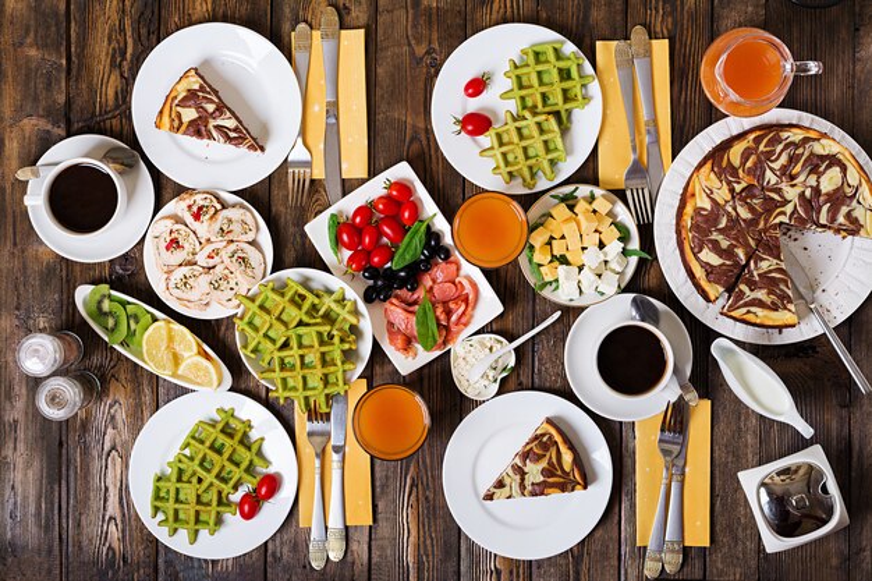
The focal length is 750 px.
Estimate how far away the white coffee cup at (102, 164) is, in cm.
219.3
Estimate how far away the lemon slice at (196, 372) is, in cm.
224.6
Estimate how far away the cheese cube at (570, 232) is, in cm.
215.8
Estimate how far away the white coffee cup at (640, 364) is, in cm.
213.5
